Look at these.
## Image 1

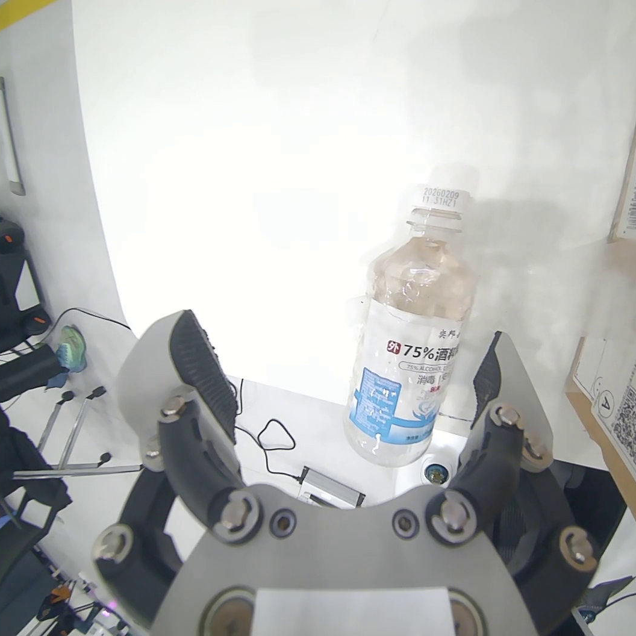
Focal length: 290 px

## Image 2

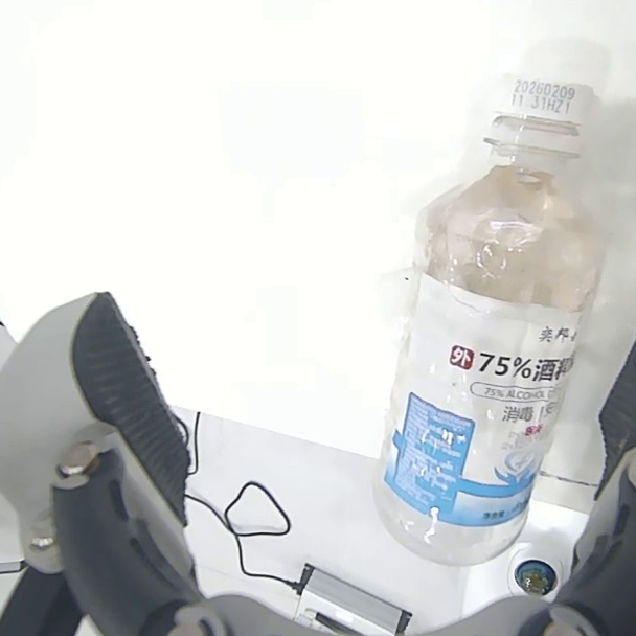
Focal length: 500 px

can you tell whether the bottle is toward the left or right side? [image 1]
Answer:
Right
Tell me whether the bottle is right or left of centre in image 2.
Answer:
Right
